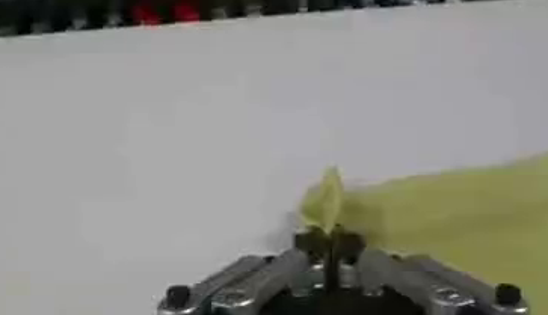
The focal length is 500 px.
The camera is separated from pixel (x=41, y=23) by 1.034 meters.
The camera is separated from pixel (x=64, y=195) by 0.263 meters.
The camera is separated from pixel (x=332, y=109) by 0.326 meters.
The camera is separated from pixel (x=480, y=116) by 0.315 meters.
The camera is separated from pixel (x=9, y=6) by 1.045 meters.
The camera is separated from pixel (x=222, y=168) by 0.278 meters.
